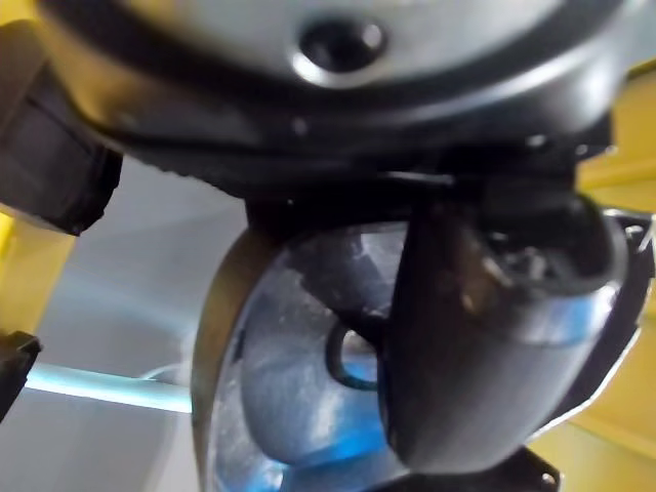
is the camera less than 2 cm away from pixel (583,228)
Yes or no?
Answer: No.
is the camera less than 10 cm away from pixel (477,437)
Yes or no?
Answer: Yes.
is the camera less than 5 cm away from pixel (325,245)
Yes or no?
Answer: No.
is the camera less than 20 cm away from pixel (316,321)
Yes or no?
Answer: Yes.
is the camera less than 2.8 cm away from pixel (442,419)
Yes or no?
Answer: No.
is the camera less than 10 cm away from pixel (506,53)
Yes or no?
Answer: Yes.
How distant is pixel (316,321) from pixel (506,53) in cm?
Answer: The Euclidean distance from pixel (506,53) to pixel (316,321) measures 7.2 cm.
For this image, is pixel (317,180) less than 3 cm away from the camera? Yes or no?
Answer: No.
